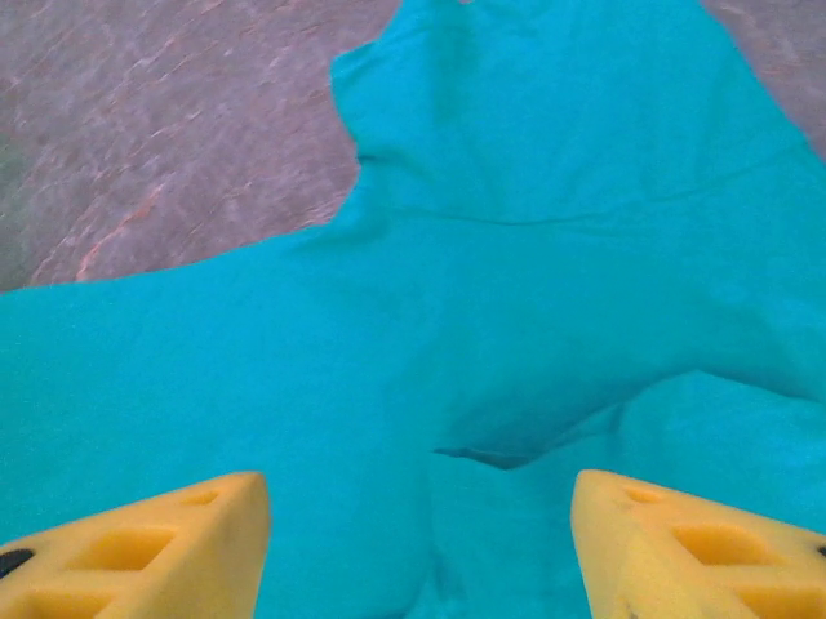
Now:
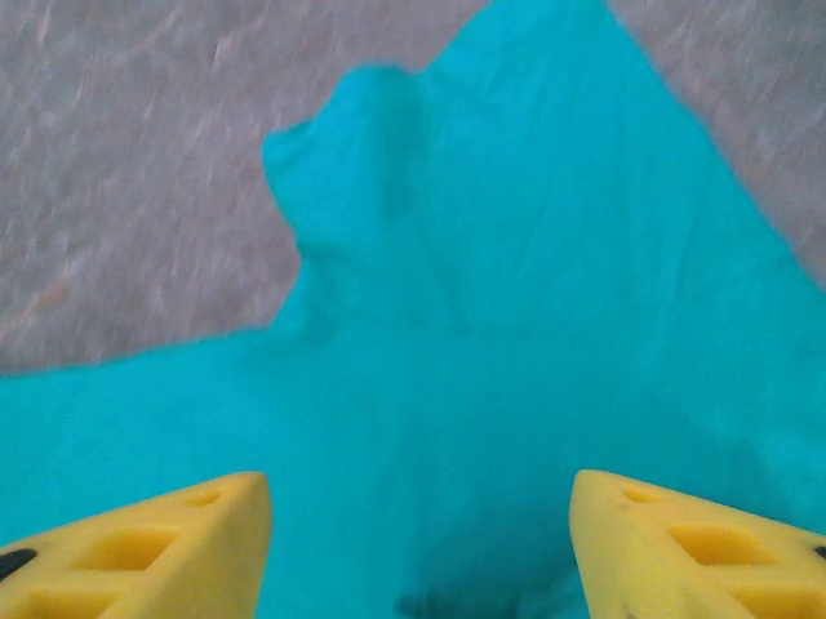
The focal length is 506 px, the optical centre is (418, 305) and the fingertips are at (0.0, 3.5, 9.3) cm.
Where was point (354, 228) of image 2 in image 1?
[407, 135]
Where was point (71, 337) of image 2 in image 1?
[156, 247]
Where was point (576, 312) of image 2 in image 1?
[604, 201]
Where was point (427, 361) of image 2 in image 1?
[468, 248]
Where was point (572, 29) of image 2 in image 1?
out of view
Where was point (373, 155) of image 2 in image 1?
[426, 69]
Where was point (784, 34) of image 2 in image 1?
out of view
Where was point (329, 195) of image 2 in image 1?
[387, 107]
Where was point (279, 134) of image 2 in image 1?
[343, 57]
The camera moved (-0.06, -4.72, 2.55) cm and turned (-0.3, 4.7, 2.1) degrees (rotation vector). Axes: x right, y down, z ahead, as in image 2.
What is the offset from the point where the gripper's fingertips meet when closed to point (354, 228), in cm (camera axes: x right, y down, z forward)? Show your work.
Match in image 1: (407, 135)
Lens distortion: small
Without the rotation = (407, 135) rotated by (0.3, -4.7, -2.1) degrees = (359, 132)
Disparity in y = 132 - 228 = -96 px
Pixels from centre = 132 - 305 = -173 px
Depth = (focal length * move down - pixels from centre * move ahead) / disparity = (506 * (-4.72) - (-173) * 2.55) / (-96) = (-2388.32 - (-441.15)) / (-96) = -1947.17 / (-96) = 20.3 cm
Right of the camera = (x - centre x) * depth / focal length = (354 - 418) * 20.3 / 506 = -2.6 cm
Down from the camera = (y - centre y) * depth / focal length = (228 - 305) * 20.3 / 506 = -3.1 cm
From the fingertips = (right, down, depth) - fingertips = (-2.6, -3.1, 20.3) - (0.0, 3.5, 9.3) = (-2.6, -6.6, 11.0) cm
Is that point where the fingertips would close? no
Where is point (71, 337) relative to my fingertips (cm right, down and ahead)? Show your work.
Match in image 1: (156, 247)
Lens distortion: small
Without the rotation = (156, 247) rotated by (0.3, -4.7, -2.1) degrees = (99, 252)
Disparity in y = 252 - 337 = -85 px
Pixels from centre = 252 - 305 = -53 px
Depth = (focal length * move down - pixels from centre * move ahead) / disparity = (506 * (-4.72) - (-53) * 2.55) / (-85) = (-2388.32 - (-135.15)) / (-85) = -2253.17 / (-85) = 26.5 cm
Right of the camera ≈ -18.3 cm
Down from the camera ≈ 1.7 cm
From the fingertips = (right, down, depth) - fingertips = (-18.3, 1.7, 26.5) - (0.0, 3.5, 9.3) = (-18.3, -1.8, 17.2) cm
Is that point where the fingertips would close? no
